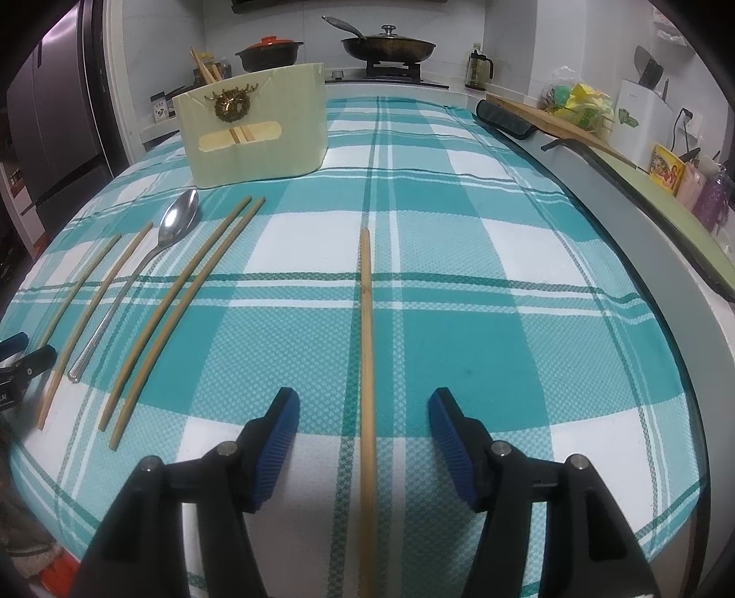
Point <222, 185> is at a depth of 26.9 cm.
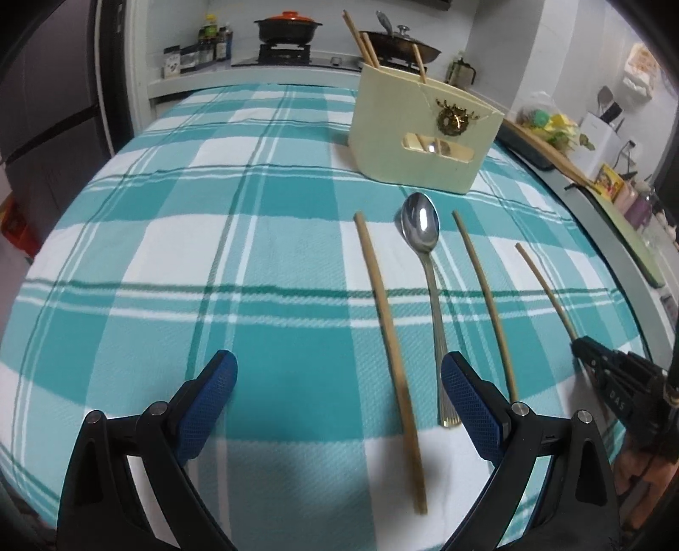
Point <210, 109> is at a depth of 40.5 cm.
